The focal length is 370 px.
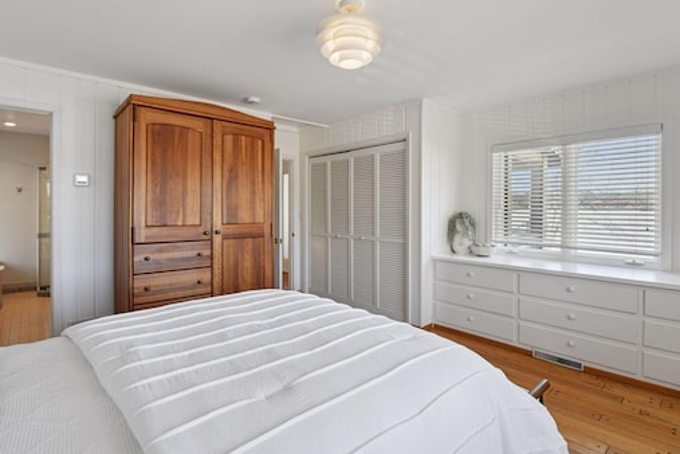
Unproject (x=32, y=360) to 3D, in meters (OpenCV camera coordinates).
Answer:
(-1.17, 0.50, 1.46)

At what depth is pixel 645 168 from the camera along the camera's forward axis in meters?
3.08

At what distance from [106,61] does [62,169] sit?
956 millimetres

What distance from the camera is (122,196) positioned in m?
2.93

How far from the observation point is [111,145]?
3205 millimetres

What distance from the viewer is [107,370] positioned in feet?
4.24

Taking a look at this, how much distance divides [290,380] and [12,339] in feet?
13.1

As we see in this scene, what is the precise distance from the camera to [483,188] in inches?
162

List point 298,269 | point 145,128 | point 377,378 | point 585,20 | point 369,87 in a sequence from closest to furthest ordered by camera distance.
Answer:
point 377,378
point 585,20
point 145,128
point 369,87
point 298,269

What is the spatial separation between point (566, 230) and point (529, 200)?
0.45 meters

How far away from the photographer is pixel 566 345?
312 cm

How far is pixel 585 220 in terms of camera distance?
3434 mm

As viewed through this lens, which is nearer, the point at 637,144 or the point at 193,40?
the point at 193,40

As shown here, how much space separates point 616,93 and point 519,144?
2.91ft

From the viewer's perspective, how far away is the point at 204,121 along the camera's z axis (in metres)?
3.08

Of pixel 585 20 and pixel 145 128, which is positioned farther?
pixel 145 128

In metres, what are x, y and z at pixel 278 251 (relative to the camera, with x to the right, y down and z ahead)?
(-0.86, 0.33, 5.26)

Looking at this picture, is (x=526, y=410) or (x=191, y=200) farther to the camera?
(x=191, y=200)

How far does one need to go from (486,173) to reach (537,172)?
52 cm

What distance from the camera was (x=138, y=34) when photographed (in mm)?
2297

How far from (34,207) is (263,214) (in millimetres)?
4641

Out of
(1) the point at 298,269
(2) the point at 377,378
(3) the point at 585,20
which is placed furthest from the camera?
(1) the point at 298,269

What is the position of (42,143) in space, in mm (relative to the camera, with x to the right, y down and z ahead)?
(-4662, -1326, 5825)
